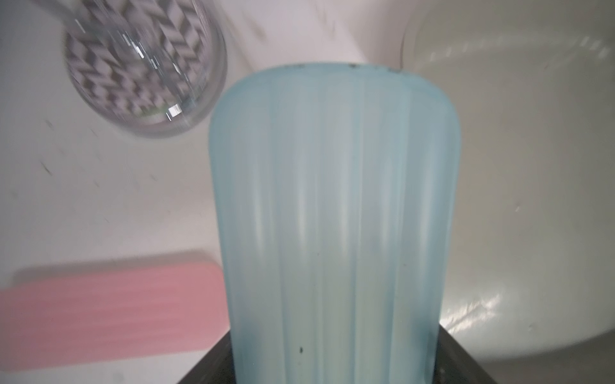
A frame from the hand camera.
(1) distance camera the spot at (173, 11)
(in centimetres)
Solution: 20.8 centimetres
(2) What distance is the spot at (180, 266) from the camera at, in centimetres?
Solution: 22.3 centimetres
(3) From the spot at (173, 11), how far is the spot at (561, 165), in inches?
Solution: 16.4 inches
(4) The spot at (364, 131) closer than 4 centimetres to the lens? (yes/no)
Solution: no
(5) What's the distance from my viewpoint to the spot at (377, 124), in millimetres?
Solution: 61 millimetres
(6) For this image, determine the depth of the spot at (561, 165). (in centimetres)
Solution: 22.3 centimetres
